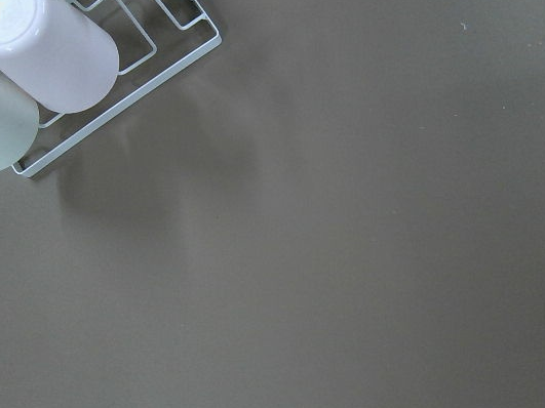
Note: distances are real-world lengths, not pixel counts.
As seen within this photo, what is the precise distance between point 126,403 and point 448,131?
0.364 metres

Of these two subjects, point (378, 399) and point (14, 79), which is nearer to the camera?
point (14, 79)

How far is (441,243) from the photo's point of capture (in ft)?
1.326

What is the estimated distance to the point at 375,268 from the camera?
406 millimetres

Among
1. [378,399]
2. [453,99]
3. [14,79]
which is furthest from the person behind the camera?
[453,99]

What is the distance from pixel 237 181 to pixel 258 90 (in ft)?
0.288

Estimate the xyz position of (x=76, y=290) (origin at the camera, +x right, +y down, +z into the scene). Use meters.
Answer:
(-0.174, 0.077, 0.427)

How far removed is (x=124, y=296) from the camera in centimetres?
42.2

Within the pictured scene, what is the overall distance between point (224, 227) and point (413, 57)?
230mm

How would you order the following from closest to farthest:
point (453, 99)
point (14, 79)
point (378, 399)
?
1. point (14, 79)
2. point (378, 399)
3. point (453, 99)

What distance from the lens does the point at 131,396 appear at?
16.07 inches

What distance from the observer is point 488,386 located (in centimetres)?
38.4

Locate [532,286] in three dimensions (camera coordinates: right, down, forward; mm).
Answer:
(215, 68, 392)

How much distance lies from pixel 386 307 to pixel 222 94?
0.786 feet

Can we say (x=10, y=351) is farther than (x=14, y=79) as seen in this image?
Yes

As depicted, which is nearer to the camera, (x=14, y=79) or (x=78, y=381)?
(x=14, y=79)

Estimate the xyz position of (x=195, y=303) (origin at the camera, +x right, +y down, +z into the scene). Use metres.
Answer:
(-0.067, 0.087, 0.415)

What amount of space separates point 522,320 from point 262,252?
22.3cm

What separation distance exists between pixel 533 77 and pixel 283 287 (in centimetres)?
28.9

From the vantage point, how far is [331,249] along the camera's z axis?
1.351ft

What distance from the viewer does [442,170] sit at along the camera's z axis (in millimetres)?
414

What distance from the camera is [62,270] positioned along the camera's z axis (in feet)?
1.413

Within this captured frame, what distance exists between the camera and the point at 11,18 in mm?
291
